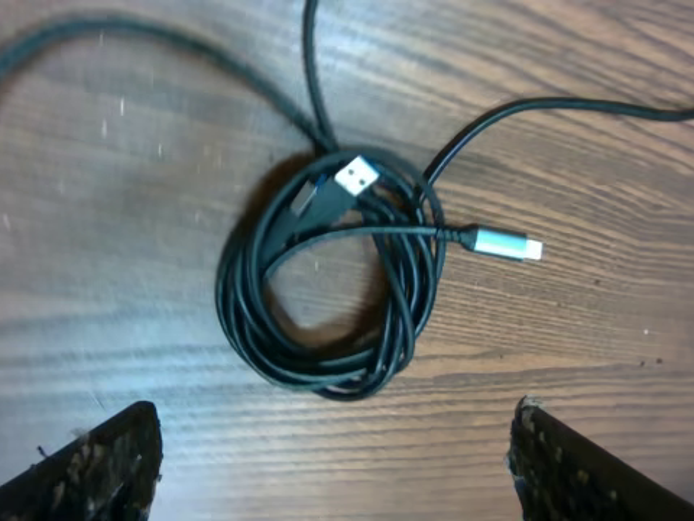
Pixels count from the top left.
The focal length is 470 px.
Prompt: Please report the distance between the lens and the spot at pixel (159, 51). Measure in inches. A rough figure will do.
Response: about 7 inches

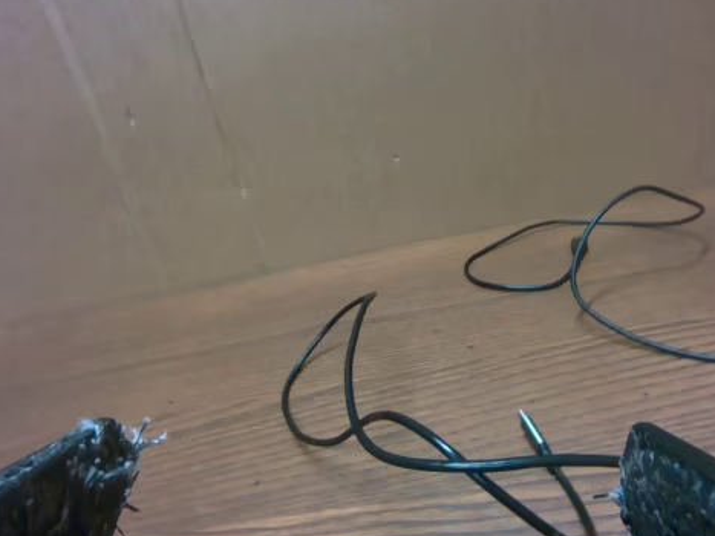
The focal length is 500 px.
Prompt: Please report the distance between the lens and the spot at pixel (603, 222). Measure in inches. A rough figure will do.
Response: about 22 inches

